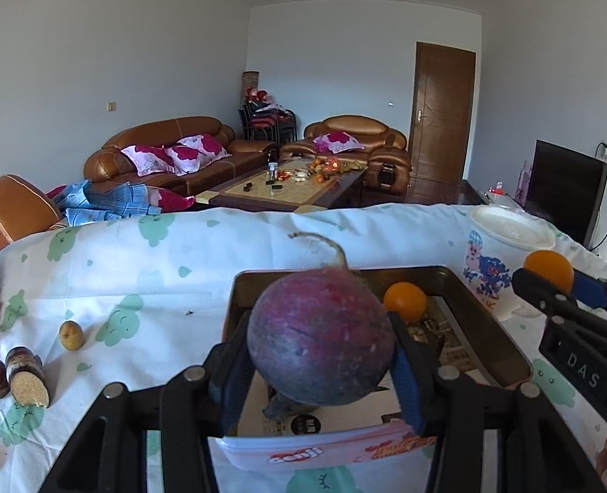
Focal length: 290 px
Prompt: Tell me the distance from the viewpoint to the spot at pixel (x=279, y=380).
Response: ~8.0 centimetres

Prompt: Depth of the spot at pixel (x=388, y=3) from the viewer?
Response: ~297.3 centimetres

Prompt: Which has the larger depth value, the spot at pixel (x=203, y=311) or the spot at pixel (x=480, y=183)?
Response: the spot at pixel (x=480, y=183)

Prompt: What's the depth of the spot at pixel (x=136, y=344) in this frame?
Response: ~21.4 centimetres

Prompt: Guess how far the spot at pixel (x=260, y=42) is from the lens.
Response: ~374.0 centimetres

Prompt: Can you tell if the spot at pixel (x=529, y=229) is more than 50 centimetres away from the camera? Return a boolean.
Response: false

